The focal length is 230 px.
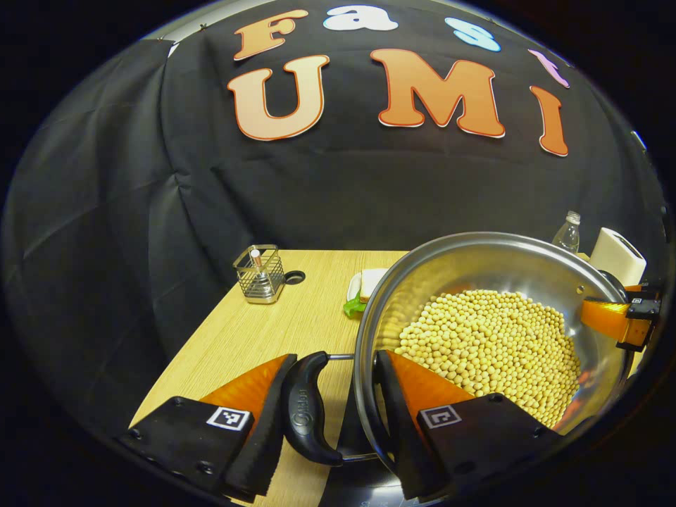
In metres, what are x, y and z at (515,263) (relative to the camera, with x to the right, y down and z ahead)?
(0.192, 0.012, 0.188)

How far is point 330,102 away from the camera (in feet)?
1.53

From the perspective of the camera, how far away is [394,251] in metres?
0.71

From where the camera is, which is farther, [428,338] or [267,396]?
[428,338]

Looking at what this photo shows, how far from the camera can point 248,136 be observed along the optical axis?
21.47 inches

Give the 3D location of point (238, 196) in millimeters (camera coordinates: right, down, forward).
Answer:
(-332, -219, 680)

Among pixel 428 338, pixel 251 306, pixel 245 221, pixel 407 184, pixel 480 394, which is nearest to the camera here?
pixel 480 394

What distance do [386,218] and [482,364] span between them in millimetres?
560

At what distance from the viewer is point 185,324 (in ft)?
2.00

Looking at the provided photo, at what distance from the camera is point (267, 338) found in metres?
0.36

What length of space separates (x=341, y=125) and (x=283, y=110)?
0.17 m

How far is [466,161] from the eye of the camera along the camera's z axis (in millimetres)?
496

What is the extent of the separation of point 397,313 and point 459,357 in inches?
2.84

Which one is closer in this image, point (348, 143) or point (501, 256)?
point (501, 256)

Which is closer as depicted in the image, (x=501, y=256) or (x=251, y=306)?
(x=501, y=256)

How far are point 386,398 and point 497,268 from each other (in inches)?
7.67

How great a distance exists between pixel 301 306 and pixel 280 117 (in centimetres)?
56.1

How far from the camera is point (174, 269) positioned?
0.60 m

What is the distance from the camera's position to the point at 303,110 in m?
0.49

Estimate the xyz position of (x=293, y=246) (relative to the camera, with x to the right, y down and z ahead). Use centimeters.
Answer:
(-15.4, -2.9, 77.5)

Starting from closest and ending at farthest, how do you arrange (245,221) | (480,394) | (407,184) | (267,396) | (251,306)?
1. (267,396)
2. (480,394)
3. (251,306)
4. (407,184)
5. (245,221)

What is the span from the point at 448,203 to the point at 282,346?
1.921 feet

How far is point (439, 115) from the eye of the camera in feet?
1.43
